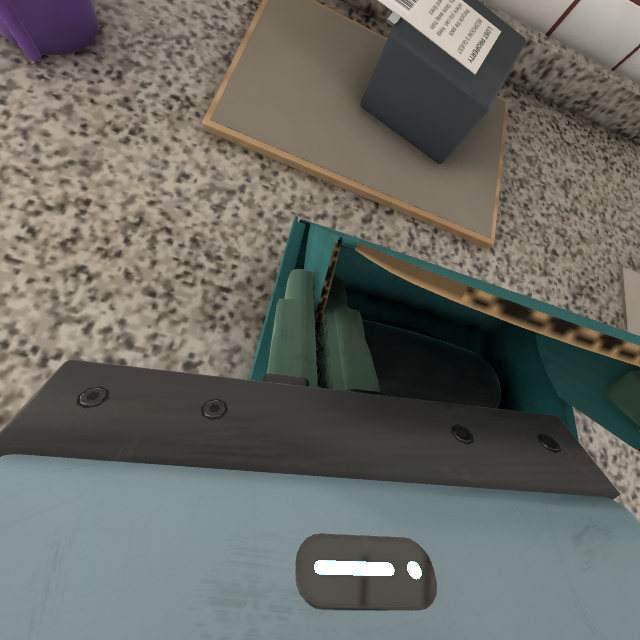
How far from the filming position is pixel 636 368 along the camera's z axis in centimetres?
18.4

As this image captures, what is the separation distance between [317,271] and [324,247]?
0.013 meters

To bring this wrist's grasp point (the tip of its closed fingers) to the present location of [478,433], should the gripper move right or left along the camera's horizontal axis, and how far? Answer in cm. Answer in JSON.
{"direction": "right", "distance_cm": 3.7}

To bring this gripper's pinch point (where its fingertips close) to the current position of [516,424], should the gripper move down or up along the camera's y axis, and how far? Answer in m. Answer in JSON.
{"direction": "down", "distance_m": 0.038}

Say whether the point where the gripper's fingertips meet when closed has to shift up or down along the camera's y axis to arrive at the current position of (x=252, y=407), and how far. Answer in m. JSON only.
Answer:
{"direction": "down", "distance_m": 0.031}

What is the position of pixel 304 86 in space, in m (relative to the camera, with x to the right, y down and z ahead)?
(-0.016, -0.242, 0.323)

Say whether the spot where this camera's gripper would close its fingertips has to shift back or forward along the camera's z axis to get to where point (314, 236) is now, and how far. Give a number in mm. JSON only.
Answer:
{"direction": "forward", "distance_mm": 21}

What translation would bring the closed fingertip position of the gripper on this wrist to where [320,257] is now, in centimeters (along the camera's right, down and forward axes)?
(0.3, -1.1, -2.2)

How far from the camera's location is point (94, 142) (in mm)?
266

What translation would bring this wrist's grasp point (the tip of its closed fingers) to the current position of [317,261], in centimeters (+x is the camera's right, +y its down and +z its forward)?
(0.2, -1.1, -1.4)

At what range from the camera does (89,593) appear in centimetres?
3.4

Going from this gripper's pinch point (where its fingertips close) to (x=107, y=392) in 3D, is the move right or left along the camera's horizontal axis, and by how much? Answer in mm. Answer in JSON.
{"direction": "left", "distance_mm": 35}

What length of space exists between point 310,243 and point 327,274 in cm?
8.9

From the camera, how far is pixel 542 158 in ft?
1.344

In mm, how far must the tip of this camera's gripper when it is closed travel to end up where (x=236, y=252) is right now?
149

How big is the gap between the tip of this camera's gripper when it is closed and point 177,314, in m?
0.149

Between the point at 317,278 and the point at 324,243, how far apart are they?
0.047ft

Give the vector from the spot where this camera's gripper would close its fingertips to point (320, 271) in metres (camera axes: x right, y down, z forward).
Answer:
(0.003, -0.004, -0.029)

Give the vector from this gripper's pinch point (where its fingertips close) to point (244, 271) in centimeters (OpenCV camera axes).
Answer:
(-6.3, -2.8, 12.1)

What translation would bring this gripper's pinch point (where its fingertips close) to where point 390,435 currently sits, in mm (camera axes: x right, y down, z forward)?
(17, 37, -91)
